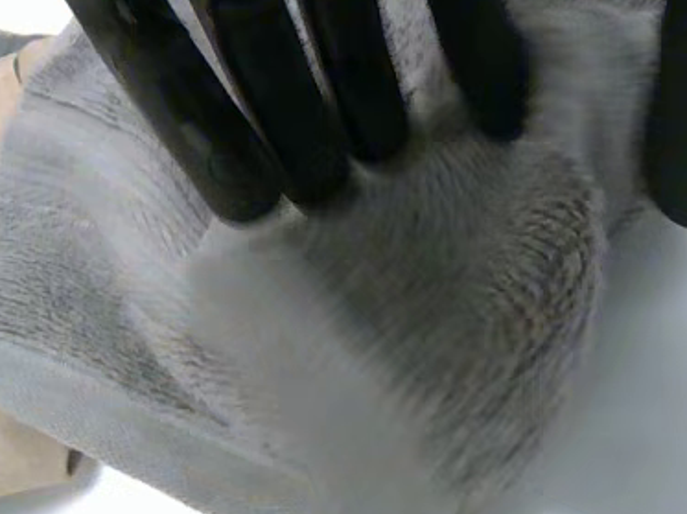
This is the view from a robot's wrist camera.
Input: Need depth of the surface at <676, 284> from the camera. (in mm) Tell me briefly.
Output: 149 mm.
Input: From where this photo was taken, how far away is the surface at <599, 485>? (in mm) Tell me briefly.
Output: Approximately 143 mm.
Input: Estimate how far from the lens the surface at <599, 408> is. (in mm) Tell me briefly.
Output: It's 149 mm away.
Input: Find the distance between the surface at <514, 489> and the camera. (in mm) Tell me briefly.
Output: Maybe 152 mm.
